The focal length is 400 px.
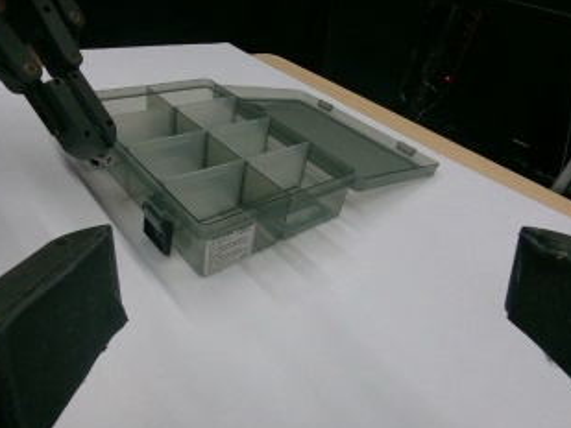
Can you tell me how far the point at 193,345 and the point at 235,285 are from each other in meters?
0.048

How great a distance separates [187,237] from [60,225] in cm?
9.2

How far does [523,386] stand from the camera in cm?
21.4

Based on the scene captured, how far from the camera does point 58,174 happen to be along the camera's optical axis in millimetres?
298

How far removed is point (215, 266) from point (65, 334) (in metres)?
0.170

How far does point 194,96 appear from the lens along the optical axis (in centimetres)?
38.5

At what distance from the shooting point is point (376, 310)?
0.788 feet

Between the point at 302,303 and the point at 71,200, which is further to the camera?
the point at 71,200

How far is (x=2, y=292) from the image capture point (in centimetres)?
6.0

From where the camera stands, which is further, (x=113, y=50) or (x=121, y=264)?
(x=113, y=50)

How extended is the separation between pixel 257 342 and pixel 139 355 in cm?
5.9

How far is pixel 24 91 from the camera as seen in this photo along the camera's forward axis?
0.608ft

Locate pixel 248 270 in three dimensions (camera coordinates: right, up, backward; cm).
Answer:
(-2.3, -3.5, -25.0)

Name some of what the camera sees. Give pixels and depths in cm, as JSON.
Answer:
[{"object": "box", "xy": [239, 179], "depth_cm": 28.1}, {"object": "lid", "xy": [350, 141], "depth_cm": 41.9}, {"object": "dark latch", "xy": [157, 224], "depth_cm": 23.1}]

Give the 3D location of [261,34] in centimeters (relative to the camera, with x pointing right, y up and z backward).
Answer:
(-8.5, 63.8, -141.9)

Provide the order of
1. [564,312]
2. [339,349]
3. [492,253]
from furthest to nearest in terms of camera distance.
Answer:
[492,253], [339,349], [564,312]

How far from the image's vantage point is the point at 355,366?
0.207 m

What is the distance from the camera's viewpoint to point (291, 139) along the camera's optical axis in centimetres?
32.9
